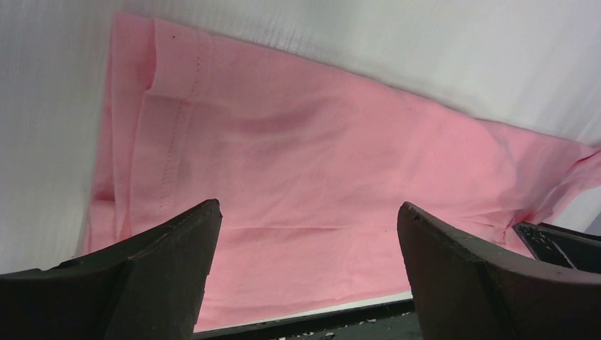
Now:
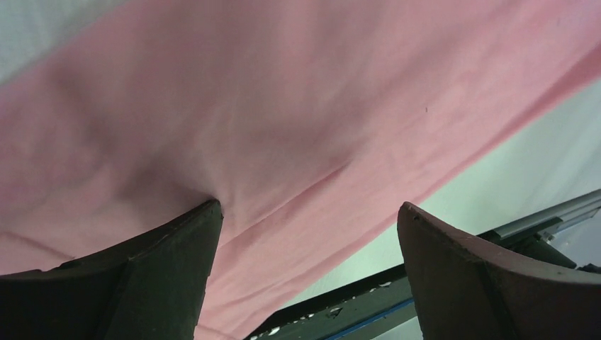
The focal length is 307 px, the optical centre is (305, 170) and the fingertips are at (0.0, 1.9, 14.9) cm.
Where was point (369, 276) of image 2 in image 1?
[360, 308]
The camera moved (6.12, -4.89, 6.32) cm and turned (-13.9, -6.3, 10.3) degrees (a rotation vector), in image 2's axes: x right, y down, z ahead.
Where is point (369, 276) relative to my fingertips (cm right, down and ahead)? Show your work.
Match in image 1: (360, 308)
Lens distortion: small
With the camera's turn undone = (360, 308) rotated by (13.9, 6.3, -10.3) degrees = (407, 215)
Disparity in y = 215 - 276 = -61 px
Pixels from centre = 215 - 170 = 45 px
Depth = (focal length * move down - pixels from centre * move ahead) / disparity = (307 * (-4.89) - 45 * 6.32) / (-61) = (-1501.23 - 284.4) / (-61) = -1785.63 / (-61) = 29.3 cm
Right of the camera = (x - centre x) * depth / focal length = (369 - 305) * 29.3 / 307 = 6.1 cm
Down from the camera = (y - centre y) * depth / focal length = (276 - 170) * 29.3 / 307 = 10.1 cm
Offset = (right, down, depth) - fingertips = (6.1, 10.1, 29.3) - (0.0, 1.9, 14.9) = (6.1, 8.2, 14.4) cm
Would closing now pinch that exact spot? no
